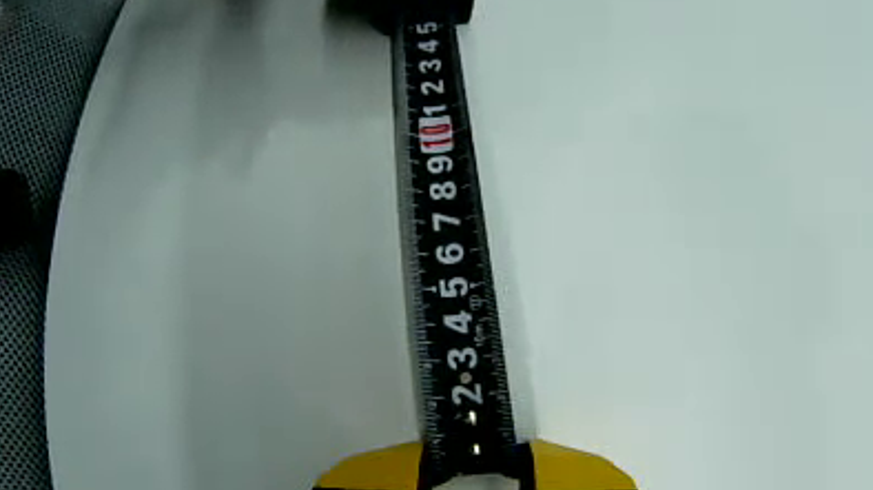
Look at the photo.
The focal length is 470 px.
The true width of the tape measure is 2.3 centimetres.
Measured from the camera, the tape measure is 10.7 centimetres away.
